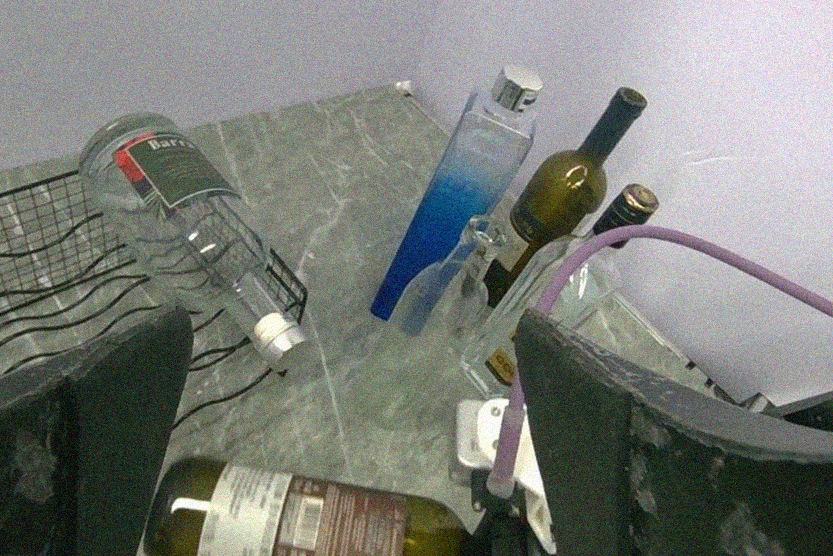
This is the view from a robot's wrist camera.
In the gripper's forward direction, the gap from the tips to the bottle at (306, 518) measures 0.8 cm.
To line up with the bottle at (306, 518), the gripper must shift left.
